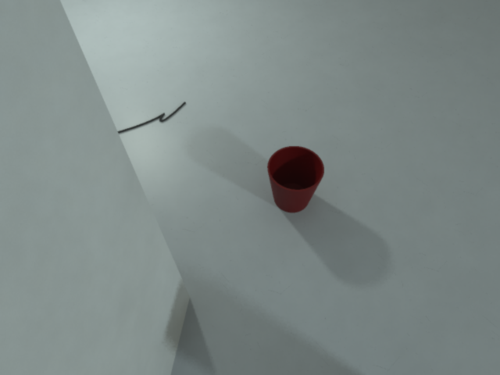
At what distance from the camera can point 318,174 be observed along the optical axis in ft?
2.074

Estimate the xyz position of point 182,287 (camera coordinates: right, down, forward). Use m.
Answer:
(-0.094, 0.140, 0.535)

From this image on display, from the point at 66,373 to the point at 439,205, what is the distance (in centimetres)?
62.9

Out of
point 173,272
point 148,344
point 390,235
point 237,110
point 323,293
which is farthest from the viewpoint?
point 237,110

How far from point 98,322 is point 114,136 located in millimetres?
139

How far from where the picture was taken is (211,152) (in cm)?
74.9

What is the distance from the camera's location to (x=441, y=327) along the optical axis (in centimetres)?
55.9

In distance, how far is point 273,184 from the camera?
609 millimetres

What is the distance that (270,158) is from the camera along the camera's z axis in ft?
2.052

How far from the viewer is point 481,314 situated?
0.569 meters

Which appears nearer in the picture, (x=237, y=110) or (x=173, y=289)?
(x=173, y=289)

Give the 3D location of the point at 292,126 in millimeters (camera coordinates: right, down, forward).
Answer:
(87, -126, 786)

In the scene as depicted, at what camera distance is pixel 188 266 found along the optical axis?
2.026 ft

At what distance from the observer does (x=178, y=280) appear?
508 millimetres

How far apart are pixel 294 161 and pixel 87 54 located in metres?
0.607

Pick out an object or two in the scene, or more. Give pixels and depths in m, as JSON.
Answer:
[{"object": "cup", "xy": [294, 176], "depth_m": 0.687}]

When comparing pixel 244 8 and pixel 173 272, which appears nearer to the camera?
pixel 173 272

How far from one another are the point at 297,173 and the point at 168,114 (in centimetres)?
31.4
